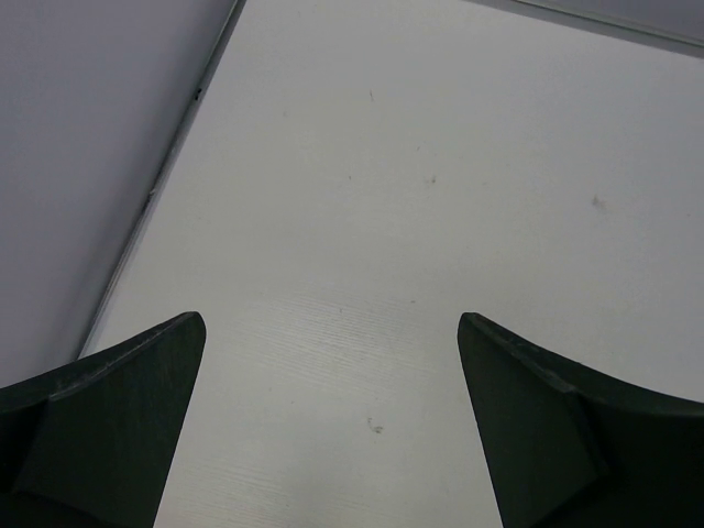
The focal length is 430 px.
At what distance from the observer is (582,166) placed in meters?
0.496

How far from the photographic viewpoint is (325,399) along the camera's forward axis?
40.9 cm

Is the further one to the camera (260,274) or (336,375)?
(260,274)

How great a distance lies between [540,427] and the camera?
88mm

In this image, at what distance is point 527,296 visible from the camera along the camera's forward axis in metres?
0.447

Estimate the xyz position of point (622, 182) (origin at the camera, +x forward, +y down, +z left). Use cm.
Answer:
(49.2, -10.3, -31.7)

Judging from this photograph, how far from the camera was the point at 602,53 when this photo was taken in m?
0.550

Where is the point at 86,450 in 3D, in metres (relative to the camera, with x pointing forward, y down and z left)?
(0.082, 0.035, 0.051)

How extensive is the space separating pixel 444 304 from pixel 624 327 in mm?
188

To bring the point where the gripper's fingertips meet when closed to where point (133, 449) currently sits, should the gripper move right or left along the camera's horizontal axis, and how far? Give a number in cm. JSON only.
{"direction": "left", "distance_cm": 4.5}

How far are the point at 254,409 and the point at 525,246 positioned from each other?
1.070 feet

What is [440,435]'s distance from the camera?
0.403 metres

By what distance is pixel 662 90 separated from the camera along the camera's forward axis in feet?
1.752

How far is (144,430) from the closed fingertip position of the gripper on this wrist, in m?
0.067

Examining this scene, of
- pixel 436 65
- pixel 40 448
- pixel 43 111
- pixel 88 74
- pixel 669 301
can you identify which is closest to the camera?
pixel 40 448

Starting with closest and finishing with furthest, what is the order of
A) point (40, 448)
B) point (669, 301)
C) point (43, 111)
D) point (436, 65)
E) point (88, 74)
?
1. point (40, 448)
2. point (43, 111)
3. point (88, 74)
4. point (669, 301)
5. point (436, 65)

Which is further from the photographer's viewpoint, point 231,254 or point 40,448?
point 231,254

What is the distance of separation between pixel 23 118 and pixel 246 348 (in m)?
0.262

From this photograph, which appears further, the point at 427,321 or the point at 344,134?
the point at 344,134

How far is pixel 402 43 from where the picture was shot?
54.3 cm

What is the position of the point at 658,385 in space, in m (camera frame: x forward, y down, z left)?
(0.423, 0.114, -0.309)

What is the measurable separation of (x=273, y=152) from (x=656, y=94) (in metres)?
0.481

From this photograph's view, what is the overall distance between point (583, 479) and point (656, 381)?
449 mm

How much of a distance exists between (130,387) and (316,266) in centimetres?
35.3

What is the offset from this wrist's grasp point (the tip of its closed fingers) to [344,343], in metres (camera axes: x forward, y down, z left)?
(0.277, 0.055, -0.003)

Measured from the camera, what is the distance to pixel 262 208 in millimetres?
467

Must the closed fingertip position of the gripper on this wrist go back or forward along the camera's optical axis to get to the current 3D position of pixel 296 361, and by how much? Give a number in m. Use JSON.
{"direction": "forward", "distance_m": 0.270}
